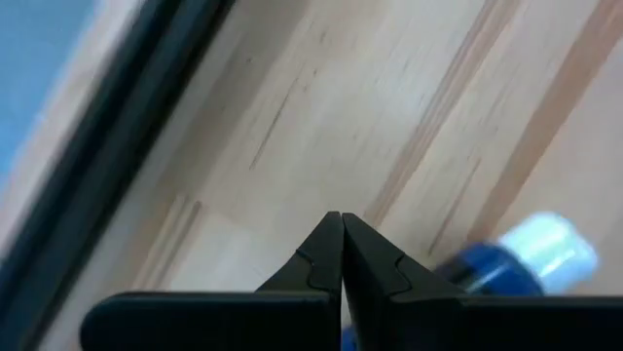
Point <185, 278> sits 0.132 m from the camera.
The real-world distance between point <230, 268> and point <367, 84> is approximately 0.095 m.
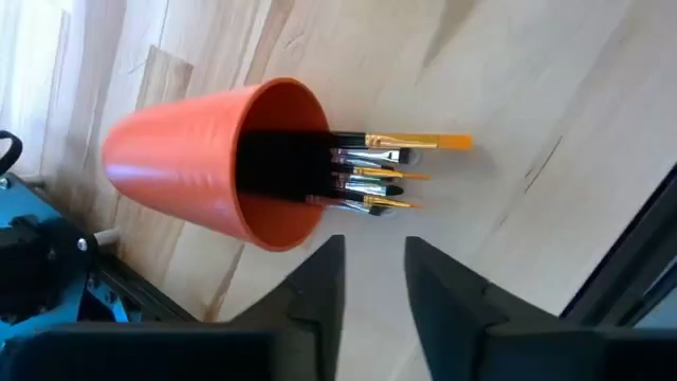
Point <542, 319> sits 0.061 m from the camera.
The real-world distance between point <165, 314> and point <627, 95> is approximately 0.325 m.
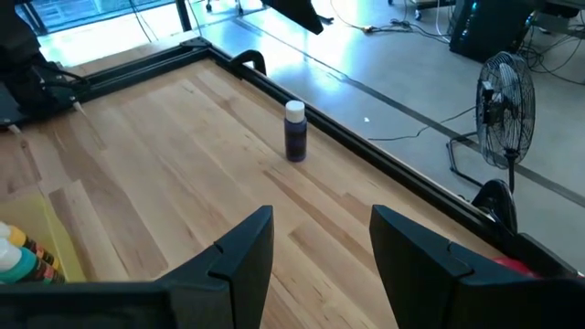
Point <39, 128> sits 0.549 m from the camera.
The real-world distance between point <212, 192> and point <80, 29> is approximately 3.579 m.
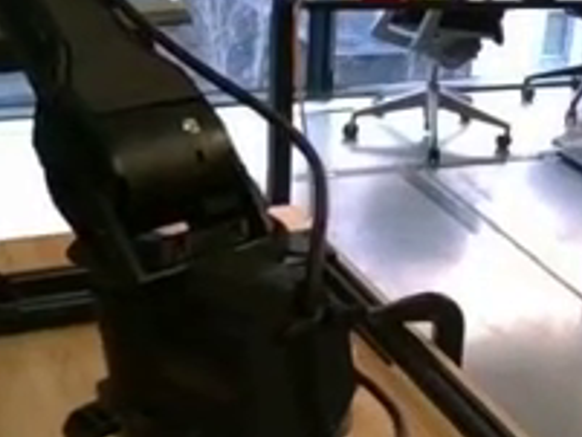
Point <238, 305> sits 0.379 m from the camera.
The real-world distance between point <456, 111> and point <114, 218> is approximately 3.580 m.
